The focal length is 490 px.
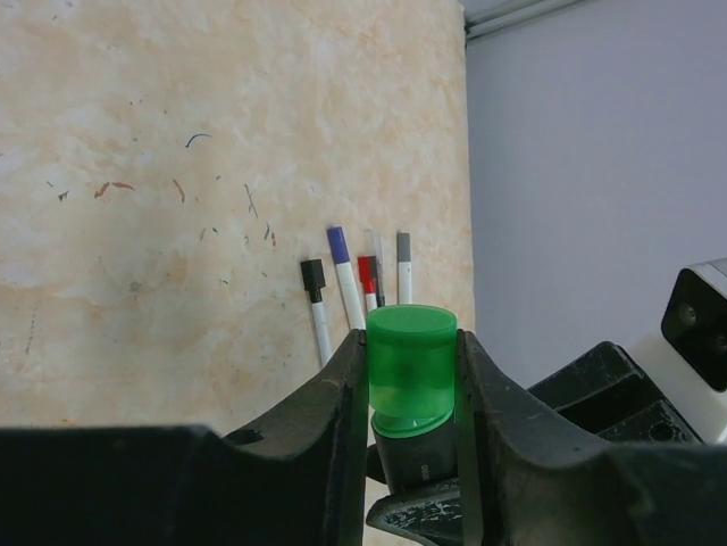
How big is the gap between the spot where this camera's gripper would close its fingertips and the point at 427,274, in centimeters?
40.5

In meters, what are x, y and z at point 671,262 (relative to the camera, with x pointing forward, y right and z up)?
(0.567, 0.379, 0.013)

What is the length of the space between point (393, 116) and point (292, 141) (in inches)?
6.41

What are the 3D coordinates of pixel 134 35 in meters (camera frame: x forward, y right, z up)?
(0.296, -0.132, 0.137)

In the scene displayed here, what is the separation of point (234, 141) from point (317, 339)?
0.16 m

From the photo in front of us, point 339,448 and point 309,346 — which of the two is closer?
point 339,448

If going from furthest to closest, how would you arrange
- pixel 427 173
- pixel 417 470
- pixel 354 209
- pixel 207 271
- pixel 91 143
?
pixel 427 173
pixel 354 209
pixel 207 271
pixel 91 143
pixel 417 470

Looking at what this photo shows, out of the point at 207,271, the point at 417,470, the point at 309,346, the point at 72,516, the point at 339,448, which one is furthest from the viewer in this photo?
the point at 309,346

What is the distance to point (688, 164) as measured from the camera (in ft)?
1.86

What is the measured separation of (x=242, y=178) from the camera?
35.1 cm

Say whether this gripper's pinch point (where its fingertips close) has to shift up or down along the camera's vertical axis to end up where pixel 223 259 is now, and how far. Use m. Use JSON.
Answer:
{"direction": "up", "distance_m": 0.028}

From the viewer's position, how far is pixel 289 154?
388 millimetres

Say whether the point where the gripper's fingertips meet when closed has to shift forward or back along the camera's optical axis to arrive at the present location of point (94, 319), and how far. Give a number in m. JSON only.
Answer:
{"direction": "forward", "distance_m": 0.118}

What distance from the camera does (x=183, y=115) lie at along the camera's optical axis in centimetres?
31.8

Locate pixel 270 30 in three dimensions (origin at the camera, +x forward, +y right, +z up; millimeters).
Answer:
(383, -70, 186)

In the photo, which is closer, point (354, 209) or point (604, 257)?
point (354, 209)

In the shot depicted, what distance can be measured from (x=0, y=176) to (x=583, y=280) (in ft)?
1.98

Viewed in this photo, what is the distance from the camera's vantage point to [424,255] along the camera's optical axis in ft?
1.79

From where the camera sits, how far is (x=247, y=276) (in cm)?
34.6

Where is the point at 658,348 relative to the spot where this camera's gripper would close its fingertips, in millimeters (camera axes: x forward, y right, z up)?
(58, 117, -14)

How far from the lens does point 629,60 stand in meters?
0.62

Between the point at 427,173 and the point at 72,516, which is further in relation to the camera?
the point at 427,173

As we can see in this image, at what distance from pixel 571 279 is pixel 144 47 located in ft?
1.81

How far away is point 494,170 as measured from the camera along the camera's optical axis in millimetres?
724

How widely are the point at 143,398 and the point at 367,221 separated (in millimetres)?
251

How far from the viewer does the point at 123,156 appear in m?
0.28

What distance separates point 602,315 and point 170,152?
53.8 cm
